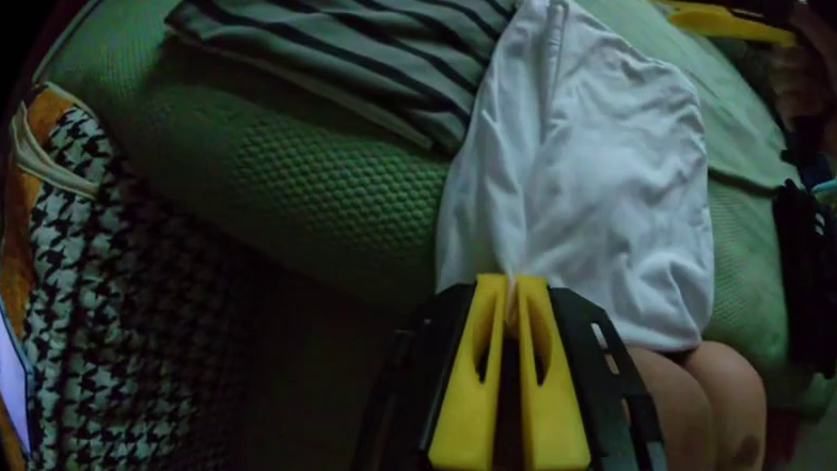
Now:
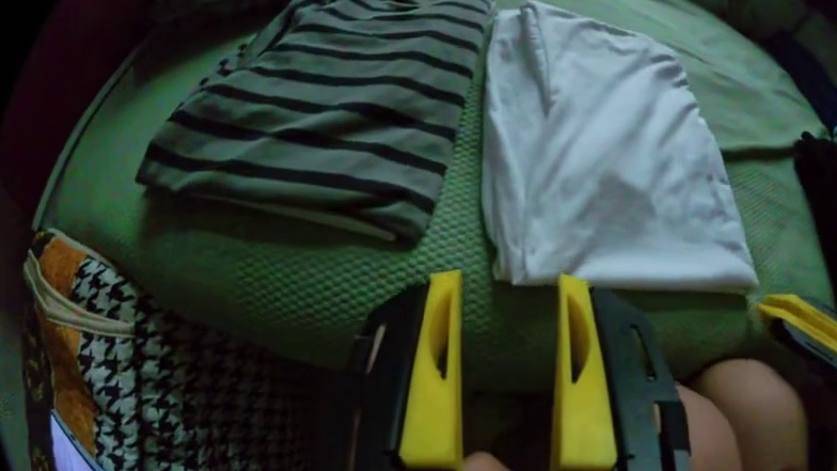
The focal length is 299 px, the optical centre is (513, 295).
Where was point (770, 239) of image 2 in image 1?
[743, 257]
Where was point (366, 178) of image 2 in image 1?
[418, 80]
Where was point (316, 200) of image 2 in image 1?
[362, 84]
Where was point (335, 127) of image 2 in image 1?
[394, 28]
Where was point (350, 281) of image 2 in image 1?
[372, 176]
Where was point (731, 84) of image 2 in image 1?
[732, 121]
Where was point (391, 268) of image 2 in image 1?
[419, 174]
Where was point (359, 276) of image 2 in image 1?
[383, 173]
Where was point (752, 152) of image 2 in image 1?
[739, 181]
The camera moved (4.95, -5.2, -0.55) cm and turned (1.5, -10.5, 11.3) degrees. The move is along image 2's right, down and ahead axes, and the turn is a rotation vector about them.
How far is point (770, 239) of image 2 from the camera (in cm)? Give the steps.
Same point in image 1: (743, 257)
Lens distortion: too large to triangulate
Depth ≈ 34.5 cm
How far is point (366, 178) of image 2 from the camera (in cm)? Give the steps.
Same point in image 1: (418, 80)
Lens distortion: too large to triangulate
Depth ≈ 20.9 cm
